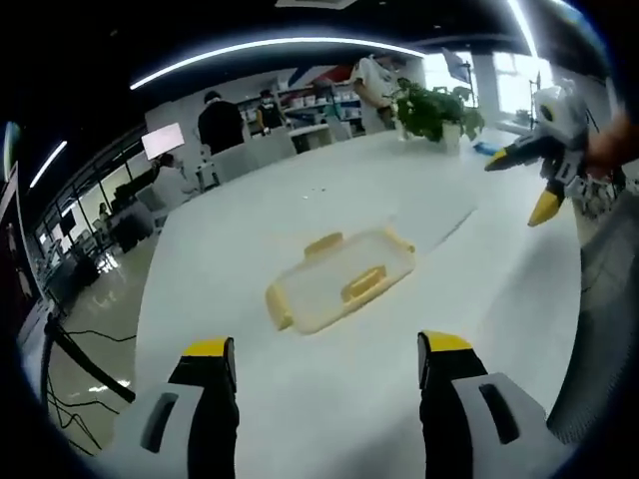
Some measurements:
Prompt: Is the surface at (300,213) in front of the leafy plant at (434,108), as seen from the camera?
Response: yes

